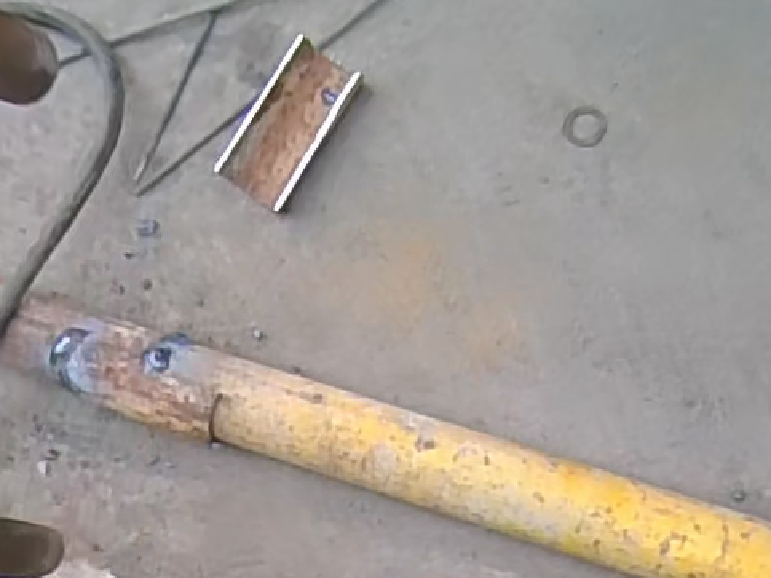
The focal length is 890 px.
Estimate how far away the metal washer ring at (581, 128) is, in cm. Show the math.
Edges: (561, 126), (608, 126)
True size ≈ 2.8 cm
Size in the image = 608 - 561 = 47 px
Depth = focal length × true size / size in the image = 890 × 2.8 / 47 = 53.0 cm
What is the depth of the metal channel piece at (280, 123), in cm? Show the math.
Edges: (331, 58), (245, 194)
True size ≈ 10.1 cm
Size in the image = √((331 - 245)² + (194 - 58)²) = 161 px
Depth = focal length × true size / size in the image = 890 × 10.1 / 161 = 55.8 cm
